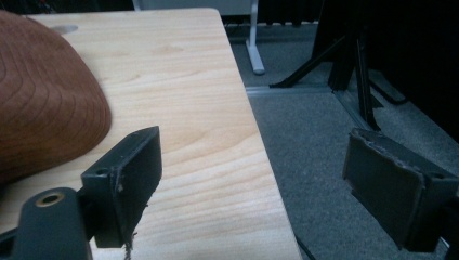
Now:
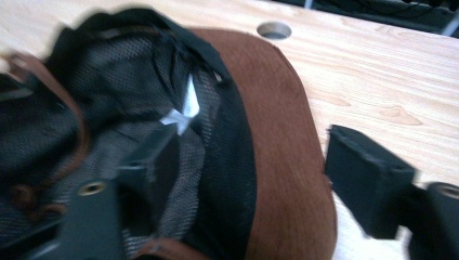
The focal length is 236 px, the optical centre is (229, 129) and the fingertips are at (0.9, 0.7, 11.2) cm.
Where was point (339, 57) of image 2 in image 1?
[121, 32]
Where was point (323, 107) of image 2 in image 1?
[105, 61]
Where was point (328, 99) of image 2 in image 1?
[110, 55]
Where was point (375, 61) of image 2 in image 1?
[150, 28]
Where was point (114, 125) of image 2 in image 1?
out of view
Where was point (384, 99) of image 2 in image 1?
[156, 44]
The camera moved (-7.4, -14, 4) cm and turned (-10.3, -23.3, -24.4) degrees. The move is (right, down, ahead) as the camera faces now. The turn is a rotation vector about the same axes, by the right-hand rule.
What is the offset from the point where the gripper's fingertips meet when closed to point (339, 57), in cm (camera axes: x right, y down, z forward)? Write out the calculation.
Same point in image 1: (121, 32)
Lens distortion: small
Without the rotation = (121, 32) rotated by (10.3, 23.3, 24.4) degrees = (275, -32)
Shift in y = -32 - 57 = -89 px
Pixels from centre = -32 - 129 = -161 px
Depth = (focal length * move down - pixels from centre * move ahead) / shift = (236 * (-14) - (-161) * 4) / (-89) = (-3304 - (-644)) / (-89) = -2660 / (-89) = 29.9 cm
Right of the camera ≈ 14.1 cm
Down from the camera ≈ -9.2 cm
From the fingertips = (right, down, depth) - fingertips = (14.1, -9.2, 29.9) - (0.9, 0.7, 11.2) = (13.2, -9.9, 18.7) cm
Would closing now pinch that exact spot? no
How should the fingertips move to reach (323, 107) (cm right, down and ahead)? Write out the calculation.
Same point in image 1: (105, 61)
Lens distortion: small
Without the rotation = (105, 61) rotated by (10.3, 23.3, 24.4) degrees = (249, -4)
Shift in y = -4 - 107 = -111 px
Pixels from centre = -4 - 129 = -133 px
Depth = (focal length * move down - pixels from centre * move ahead) / shift = (236 * (-14) - (-133) * 4) / (-111) = (-3304 - (-532)) / (-111) = -2772 / (-111) = 25.0 cm
Right of the camera = (x - centre x) * depth / focal length = (323 - 229) * 25.0 / 236 = 10.0 cm
Down from the camera = (y - centre y) * depth / focal length = (107 - 129) * 25.0 / 236 = -2.3 cm
From the fingertips = (right, down, depth) - fingertips = (10.0, -2.3, 25.0) - (0.9, 0.7, 11.2) = (9.1, -3.0, 13.8) cm
Would closing now pinch that exact spot? no
